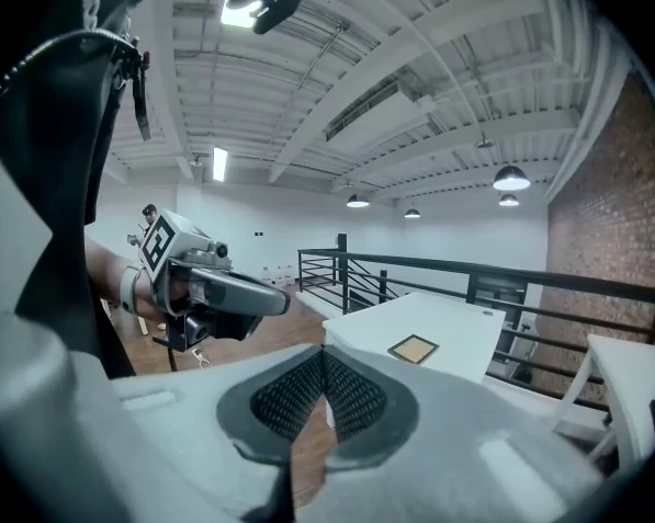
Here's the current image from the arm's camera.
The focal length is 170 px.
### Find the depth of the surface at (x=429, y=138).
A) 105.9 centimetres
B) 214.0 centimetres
B

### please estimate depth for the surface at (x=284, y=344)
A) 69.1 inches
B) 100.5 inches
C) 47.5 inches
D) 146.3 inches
A

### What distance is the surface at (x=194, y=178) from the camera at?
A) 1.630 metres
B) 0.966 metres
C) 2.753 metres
C

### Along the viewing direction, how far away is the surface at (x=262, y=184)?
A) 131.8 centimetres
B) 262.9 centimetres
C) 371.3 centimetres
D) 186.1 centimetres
C

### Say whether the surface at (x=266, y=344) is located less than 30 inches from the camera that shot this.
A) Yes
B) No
B

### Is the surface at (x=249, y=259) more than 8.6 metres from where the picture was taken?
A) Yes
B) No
B

